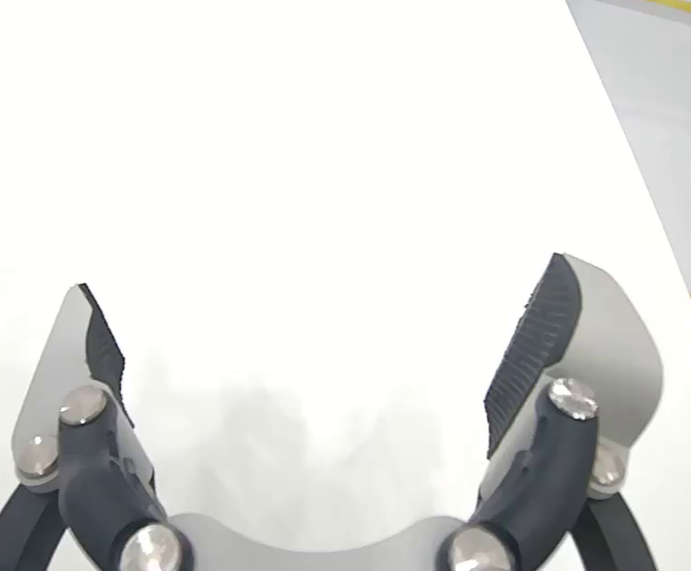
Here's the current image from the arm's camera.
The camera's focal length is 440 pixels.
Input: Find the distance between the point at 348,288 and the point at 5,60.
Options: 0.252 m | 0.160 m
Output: 0.252 m
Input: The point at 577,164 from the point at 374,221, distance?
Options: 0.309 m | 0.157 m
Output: 0.157 m
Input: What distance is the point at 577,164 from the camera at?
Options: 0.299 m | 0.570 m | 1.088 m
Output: 0.299 m
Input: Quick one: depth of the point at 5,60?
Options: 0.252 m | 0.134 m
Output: 0.252 m
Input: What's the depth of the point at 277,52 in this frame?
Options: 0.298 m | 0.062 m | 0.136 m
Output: 0.298 m
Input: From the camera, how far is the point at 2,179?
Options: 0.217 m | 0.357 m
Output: 0.217 m
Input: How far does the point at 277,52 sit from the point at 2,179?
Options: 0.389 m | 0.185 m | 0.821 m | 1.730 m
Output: 0.185 m
